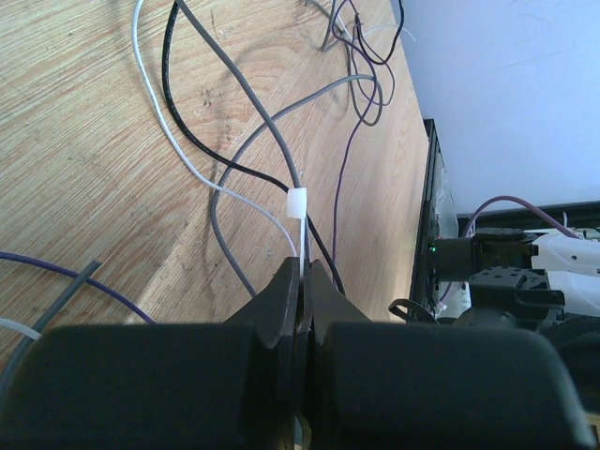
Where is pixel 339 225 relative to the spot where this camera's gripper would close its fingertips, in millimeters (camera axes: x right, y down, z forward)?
(39, -18, 154)

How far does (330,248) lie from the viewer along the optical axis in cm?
28.5

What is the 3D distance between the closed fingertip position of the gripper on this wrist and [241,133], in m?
0.091

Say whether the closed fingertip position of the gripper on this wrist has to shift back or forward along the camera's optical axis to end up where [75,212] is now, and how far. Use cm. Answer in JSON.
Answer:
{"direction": "back", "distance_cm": 2.8}

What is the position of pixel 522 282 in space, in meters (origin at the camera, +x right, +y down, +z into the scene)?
(0.196, 0.050, 0.321)

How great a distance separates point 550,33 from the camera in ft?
1.807

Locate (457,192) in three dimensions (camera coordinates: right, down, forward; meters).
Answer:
(0.352, -0.075, 0.818)

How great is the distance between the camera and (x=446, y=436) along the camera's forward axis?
29 millimetres

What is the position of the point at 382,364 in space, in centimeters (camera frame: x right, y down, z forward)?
(0.7, 1.2, 3.2)

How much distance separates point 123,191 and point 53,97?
3.7 centimetres

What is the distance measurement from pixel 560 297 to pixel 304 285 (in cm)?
28.0

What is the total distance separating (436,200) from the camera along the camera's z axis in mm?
652

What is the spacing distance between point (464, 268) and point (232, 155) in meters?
0.408

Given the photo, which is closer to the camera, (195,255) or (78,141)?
(78,141)

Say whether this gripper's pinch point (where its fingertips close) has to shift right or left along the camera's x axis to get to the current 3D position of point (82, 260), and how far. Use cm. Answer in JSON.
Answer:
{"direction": "left", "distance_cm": 6.7}

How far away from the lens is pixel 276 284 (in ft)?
0.361

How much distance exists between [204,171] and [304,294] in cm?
9.9

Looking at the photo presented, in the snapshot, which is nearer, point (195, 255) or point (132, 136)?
point (132, 136)

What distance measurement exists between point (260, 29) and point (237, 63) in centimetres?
4.0

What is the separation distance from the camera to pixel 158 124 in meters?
0.155

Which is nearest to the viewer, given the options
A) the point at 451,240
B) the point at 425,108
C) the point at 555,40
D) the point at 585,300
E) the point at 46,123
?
the point at 46,123

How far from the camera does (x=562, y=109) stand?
2.044ft

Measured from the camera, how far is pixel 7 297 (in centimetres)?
10.4

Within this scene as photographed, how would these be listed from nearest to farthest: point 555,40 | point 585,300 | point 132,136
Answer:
1. point 132,136
2. point 585,300
3. point 555,40

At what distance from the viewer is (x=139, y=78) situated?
5.83 inches

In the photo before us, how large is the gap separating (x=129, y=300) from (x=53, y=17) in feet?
0.329

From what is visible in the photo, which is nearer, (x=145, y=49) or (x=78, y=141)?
(x=78, y=141)
